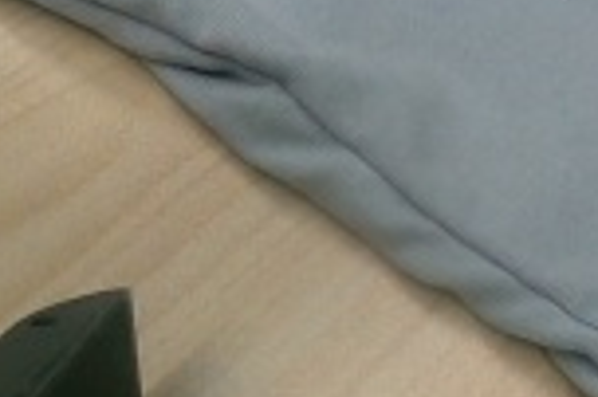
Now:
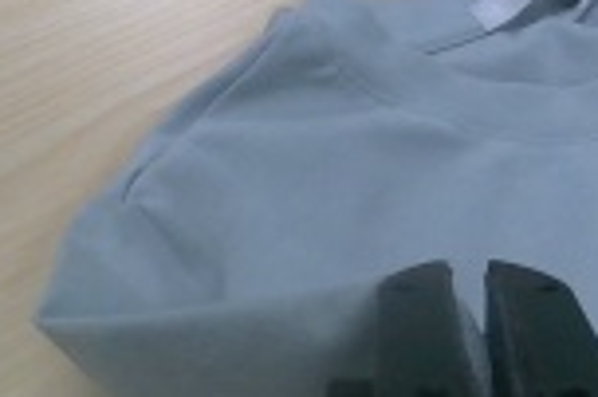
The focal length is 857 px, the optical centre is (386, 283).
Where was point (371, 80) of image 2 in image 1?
out of view
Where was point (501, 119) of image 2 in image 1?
out of view
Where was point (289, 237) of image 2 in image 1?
out of view
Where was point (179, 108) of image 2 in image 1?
out of view
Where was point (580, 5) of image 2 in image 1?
out of view
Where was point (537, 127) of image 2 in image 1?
out of view
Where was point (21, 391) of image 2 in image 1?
out of view
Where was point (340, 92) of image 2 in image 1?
out of view
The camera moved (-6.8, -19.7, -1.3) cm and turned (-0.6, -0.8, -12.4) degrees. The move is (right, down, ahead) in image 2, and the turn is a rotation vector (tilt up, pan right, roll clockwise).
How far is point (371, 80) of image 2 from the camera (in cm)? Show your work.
Same point in image 1: out of view, so can't triangulate
Depth ≈ 24.7 cm
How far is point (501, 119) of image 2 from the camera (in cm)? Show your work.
Same point in image 1: out of view, so can't triangulate
Depth ≈ 24.9 cm
